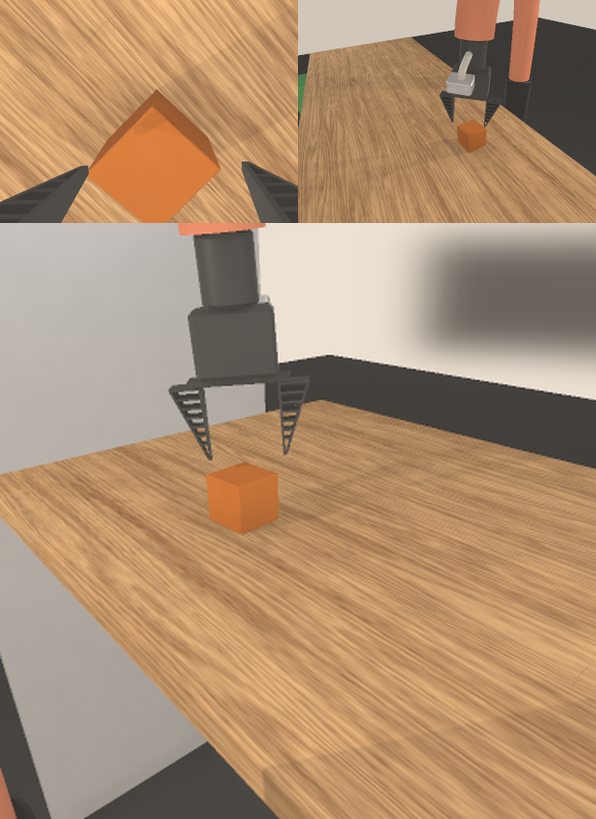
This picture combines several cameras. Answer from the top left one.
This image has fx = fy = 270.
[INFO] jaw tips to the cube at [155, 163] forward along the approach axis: 0.014 m
